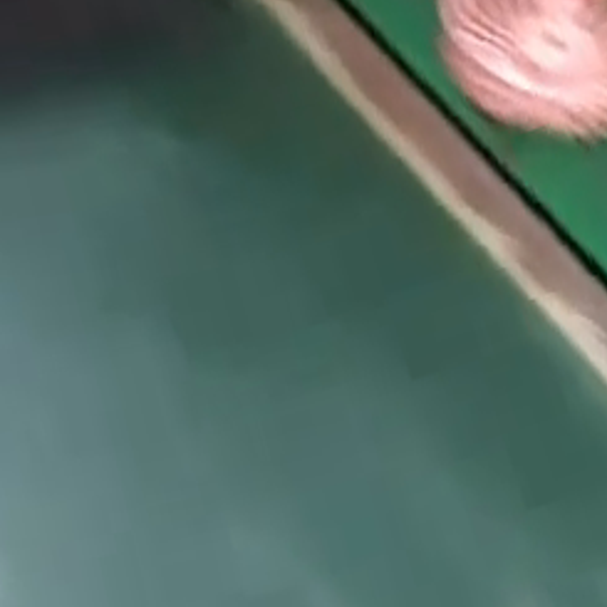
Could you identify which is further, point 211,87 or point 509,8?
point 509,8

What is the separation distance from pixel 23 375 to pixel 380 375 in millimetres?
119

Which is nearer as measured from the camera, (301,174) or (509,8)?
(301,174)

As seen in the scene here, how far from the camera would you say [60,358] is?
505 millimetres

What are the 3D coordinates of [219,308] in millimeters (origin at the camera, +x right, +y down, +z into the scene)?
(-28, 2, 500)

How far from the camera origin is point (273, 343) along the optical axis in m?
0.495

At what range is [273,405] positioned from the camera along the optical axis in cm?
49.4

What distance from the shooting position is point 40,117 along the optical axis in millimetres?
535

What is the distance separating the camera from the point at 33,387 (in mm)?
502

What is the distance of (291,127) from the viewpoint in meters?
0.513

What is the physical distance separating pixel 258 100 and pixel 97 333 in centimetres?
9.8

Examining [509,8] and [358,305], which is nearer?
[358,305]

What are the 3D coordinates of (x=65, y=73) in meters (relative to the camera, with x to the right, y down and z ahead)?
(-0.086, -0.084, 0.541)

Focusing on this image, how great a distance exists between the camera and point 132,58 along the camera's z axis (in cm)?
53.6

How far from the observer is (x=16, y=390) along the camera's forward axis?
502 millimetres

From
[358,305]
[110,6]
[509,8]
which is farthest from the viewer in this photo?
[509,8]

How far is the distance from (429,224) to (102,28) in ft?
0.479

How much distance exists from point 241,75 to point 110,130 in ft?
0.164

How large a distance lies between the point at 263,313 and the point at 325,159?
59mm

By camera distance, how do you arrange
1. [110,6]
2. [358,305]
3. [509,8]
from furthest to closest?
[509,8]
[110,6]
[358,305]

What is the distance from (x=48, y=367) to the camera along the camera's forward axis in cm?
50.4

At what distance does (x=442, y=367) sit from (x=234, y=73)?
13.3cm

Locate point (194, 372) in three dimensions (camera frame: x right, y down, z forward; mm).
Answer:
(-36, 23, 498)
